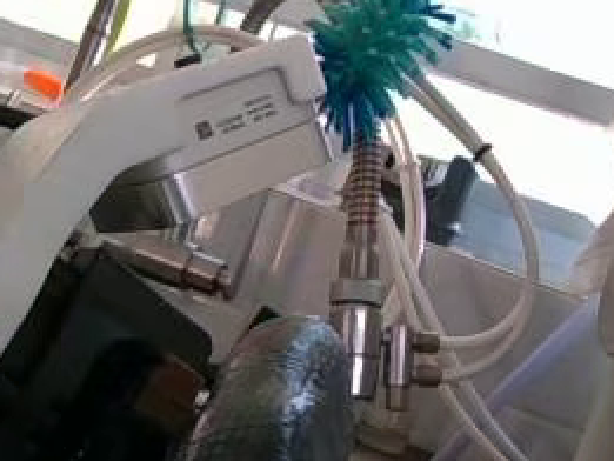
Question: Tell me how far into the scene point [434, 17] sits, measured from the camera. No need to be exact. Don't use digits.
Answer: Four hundred fifty-one millimetres.

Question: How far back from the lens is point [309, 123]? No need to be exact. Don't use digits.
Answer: One hundred eighty-seven millimetres.

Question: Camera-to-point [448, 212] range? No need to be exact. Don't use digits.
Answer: Six hundred thirty-four millimetres.

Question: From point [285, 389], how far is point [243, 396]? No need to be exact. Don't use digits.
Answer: Four millimetres.

